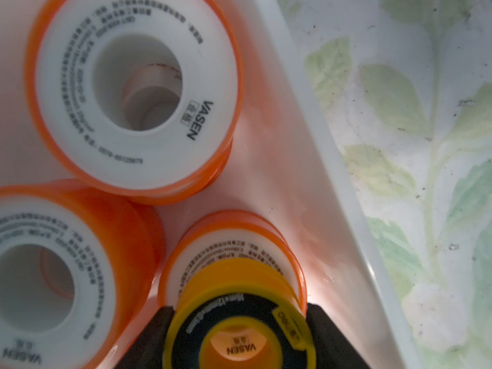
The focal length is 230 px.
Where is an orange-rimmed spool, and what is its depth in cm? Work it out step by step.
Pixel: (128, 19)
Edges: (26, 52), (240, 105)
Span in the image = √((240 − 26)² + (105 − 52)²) = 220 px
Actual span ≈ 6.6 cm
Depth = focal length × actual span / span in the image = 230 × 6.6 / 220 = 6.9 cm
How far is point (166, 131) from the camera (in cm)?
7.3
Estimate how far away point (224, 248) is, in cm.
9.3
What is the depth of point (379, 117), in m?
0.13
